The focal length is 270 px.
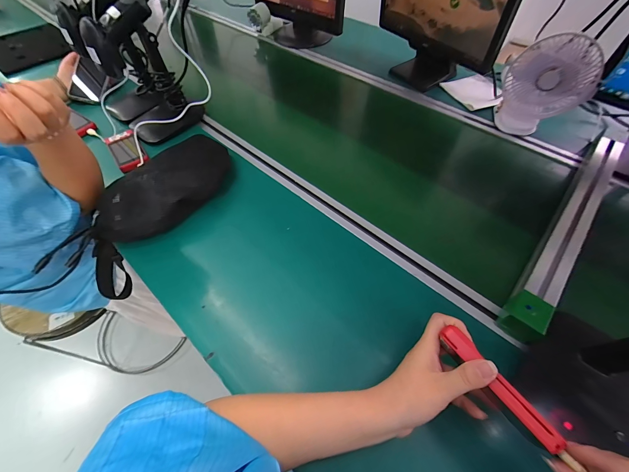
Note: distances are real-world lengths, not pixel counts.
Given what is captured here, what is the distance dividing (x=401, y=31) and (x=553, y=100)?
0.43m

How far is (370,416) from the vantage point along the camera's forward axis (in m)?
0.28

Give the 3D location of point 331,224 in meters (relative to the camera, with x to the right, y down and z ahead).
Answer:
(0.031, -0.022, 0.498)

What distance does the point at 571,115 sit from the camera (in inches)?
24.77

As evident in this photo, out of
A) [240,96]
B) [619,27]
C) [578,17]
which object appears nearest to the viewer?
[619,27]

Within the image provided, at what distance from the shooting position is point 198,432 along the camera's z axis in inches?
9.42

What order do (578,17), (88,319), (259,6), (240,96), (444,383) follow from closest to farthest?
1. (444,383)
2. (578,17)
3. (88,319)
4. (259,6)
5. (240,96)

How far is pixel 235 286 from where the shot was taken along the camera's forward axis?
0.45 metres

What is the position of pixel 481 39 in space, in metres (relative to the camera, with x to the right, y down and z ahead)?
(0.362, -0.427, 0.591)

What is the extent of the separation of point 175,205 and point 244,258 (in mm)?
155

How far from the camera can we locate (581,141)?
1.961 ft

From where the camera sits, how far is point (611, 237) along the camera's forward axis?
1.930 ft

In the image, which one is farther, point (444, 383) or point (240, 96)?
point (240, 96)

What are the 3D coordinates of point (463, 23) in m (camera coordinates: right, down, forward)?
(0.334, -0.476, 0.608)

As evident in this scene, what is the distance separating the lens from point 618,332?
1.385ft

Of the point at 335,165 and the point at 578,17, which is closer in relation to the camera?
the point at 578,17

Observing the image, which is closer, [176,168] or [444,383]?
[444,383]

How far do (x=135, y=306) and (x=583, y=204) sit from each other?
101.7cm

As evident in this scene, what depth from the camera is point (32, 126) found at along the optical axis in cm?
27.2

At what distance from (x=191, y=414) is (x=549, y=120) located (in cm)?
96.8

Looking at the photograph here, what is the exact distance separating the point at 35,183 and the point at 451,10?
87.7 cm

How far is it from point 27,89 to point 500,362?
0.65 metres

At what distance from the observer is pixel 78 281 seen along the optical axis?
604 millimetres
